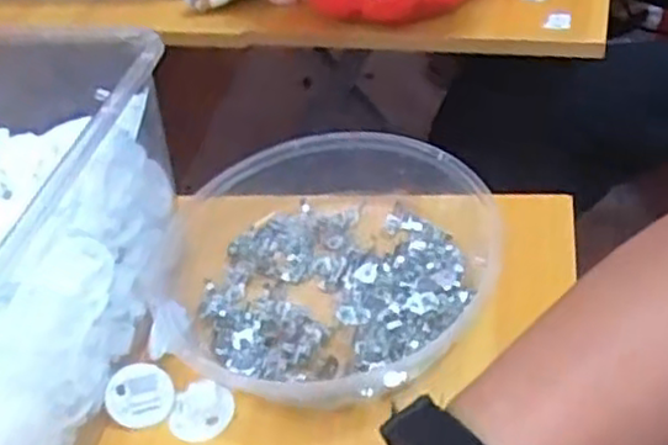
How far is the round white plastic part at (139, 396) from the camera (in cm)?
42.8
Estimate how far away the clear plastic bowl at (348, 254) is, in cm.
47.8
